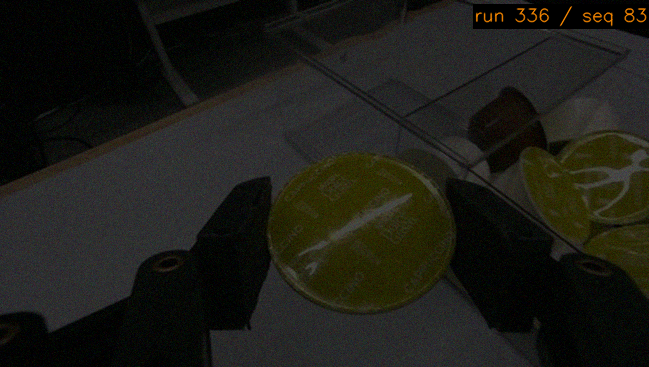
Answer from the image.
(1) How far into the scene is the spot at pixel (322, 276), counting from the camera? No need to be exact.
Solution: Approx. 87 mm.
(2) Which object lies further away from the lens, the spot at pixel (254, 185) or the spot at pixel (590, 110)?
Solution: The spot at pixel (590, 110).
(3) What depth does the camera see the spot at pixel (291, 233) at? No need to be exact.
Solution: Approx. 94 mm.
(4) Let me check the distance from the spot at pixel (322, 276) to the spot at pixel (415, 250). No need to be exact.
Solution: Approx. 26 mm.
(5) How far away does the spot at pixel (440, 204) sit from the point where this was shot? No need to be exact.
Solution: Approx. 96 mm.
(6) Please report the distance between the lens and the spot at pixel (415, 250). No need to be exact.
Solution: Approx. 89 mm.
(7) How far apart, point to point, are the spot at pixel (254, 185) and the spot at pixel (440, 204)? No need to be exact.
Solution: Approx. 53 mm.
